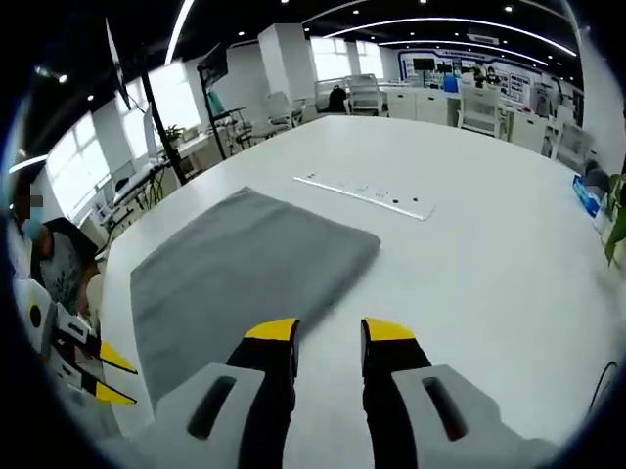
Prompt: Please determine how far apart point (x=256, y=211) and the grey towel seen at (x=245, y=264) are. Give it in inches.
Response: 5.2 inches

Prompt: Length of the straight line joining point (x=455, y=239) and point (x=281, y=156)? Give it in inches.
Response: 21.0 inches

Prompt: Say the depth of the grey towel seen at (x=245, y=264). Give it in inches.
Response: 10.8 inches

